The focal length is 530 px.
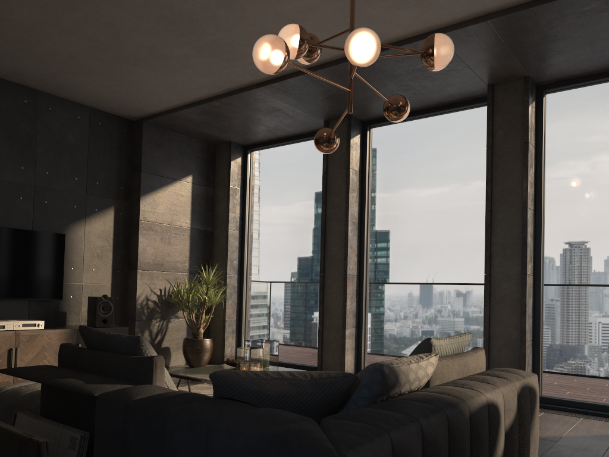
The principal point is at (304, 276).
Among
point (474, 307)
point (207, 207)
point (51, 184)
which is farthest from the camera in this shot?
point (207, 207)

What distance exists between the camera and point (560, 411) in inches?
182

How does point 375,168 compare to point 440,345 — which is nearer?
point 440,345

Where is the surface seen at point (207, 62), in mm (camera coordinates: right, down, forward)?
(-888, -1952, 4796)

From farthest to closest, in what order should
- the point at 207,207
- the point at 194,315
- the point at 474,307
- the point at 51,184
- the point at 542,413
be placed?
the point at 207,207 → the point at 194,315 → the point at 51,184 → the point at 474,307 → the point at 542,413

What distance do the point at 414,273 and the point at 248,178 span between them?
2842 mm

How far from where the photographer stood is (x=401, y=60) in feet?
14.9

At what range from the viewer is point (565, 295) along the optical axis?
4.78 meters

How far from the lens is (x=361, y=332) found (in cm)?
603

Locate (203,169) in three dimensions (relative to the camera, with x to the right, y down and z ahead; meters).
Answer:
(-1.38, -1.45, 7.13)

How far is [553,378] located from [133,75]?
16.1 ft

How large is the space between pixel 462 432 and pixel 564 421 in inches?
113

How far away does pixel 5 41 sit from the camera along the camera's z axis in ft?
14.8

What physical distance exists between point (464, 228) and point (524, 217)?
0.74 meters

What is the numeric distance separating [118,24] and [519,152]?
3609 mm

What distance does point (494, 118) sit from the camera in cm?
498

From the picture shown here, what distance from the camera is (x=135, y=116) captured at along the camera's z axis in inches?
250

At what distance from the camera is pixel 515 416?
2411mm

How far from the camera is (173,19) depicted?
4.05 meters

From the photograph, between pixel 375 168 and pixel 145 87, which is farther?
pixel 375 168

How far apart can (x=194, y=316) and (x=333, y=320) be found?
1798 mm

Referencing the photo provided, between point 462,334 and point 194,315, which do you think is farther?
point 194,315

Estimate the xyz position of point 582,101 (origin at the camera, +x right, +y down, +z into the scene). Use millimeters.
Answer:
(2523, -1589, 4765)
